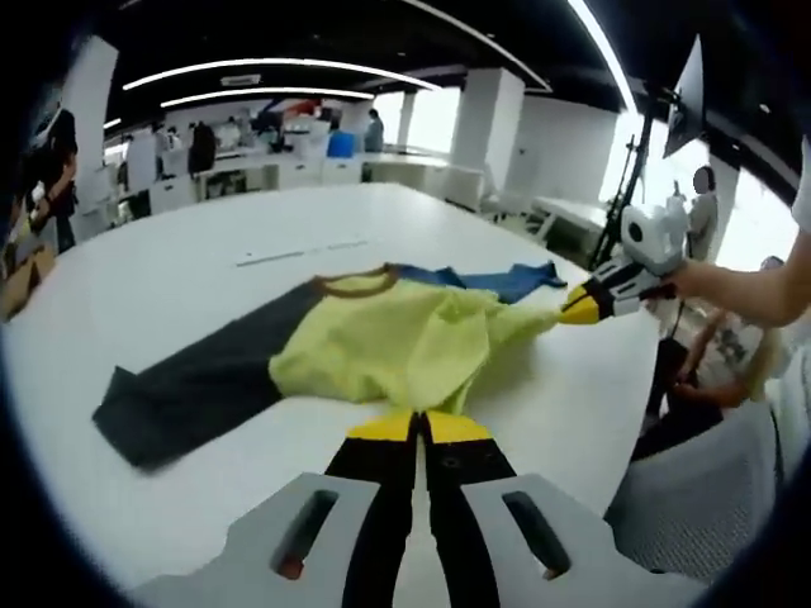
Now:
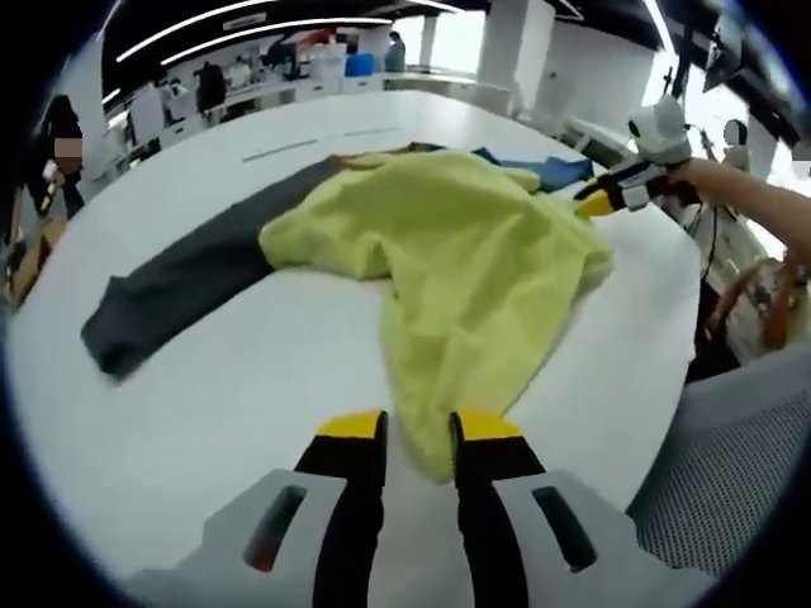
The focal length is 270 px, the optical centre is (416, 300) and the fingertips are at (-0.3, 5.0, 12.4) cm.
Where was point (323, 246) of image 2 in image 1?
[322, 376]
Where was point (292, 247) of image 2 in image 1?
[296, 377]
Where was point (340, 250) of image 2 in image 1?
[336, 378]
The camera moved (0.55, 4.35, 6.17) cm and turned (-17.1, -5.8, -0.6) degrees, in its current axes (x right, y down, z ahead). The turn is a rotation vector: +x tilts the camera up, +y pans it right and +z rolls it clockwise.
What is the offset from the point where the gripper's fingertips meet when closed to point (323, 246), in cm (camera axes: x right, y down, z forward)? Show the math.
Same point in image 1: (322, 376)
Lens distortion: too large to triangulate
Depth by eye ≈ 18.2 cm
Right of the camera ≈ -6.6 cm
Down from the camera ≈ -3.8 cm
From the fingertips = (right, down, depth) - fingertips = (-6.6, -3.8, 18.2) - (-0.3, 5.0, 12.4) = (-6.3, -8.8, 5.8) cm
Between the fingers? no
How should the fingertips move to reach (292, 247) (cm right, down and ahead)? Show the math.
Same point in image 1: (296, 377)
Lens distortion: too large to triangulate
Depth by eye ≈ 18.2 cm
Right of the camera ≈ -9.2 cm
Down from the camera ≈ -3.9 cm
From the fingertips = (right, down, depth) - fingertips = (-9.2, -3.9, 18.2) - (-0.3, 5.0, 12.4) = (-8.9, -8.9, 5.8) cm
Between the fingers? no
